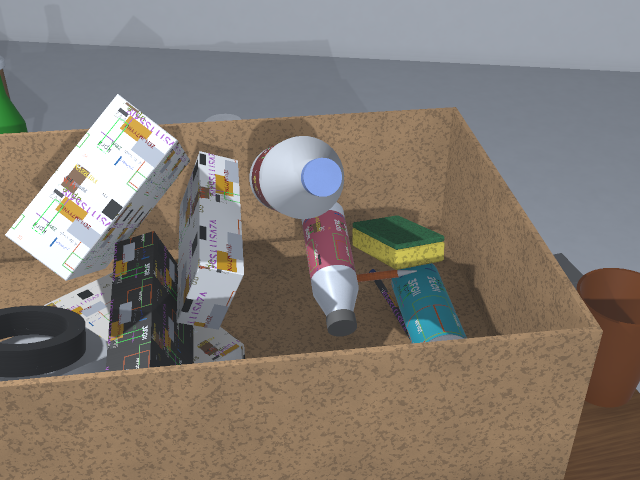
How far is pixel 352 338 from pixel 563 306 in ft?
0.839

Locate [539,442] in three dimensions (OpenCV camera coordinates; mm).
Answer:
(182, 168, 650)

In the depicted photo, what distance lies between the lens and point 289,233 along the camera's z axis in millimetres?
976

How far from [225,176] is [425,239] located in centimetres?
21.9

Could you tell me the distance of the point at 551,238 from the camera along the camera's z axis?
244.1 cm

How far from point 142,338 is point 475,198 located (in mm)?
389

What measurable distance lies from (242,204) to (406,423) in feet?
1.347

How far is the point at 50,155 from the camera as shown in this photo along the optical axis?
0.874 meters

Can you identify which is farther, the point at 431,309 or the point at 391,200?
the point at 391,200

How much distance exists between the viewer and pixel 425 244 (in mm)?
826

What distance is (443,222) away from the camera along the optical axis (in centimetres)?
98.6

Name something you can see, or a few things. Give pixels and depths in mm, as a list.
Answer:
- box (209,242): 720 mm
- pen (390,302): 869 mm

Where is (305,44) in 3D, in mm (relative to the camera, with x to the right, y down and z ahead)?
(-68, -921, 3690)

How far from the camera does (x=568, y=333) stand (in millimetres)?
584

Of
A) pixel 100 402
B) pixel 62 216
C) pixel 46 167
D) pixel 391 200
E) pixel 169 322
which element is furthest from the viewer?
pixel 391 200

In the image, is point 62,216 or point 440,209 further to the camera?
point 440,209

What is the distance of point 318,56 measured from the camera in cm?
371.0

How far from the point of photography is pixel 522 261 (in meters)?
0.725
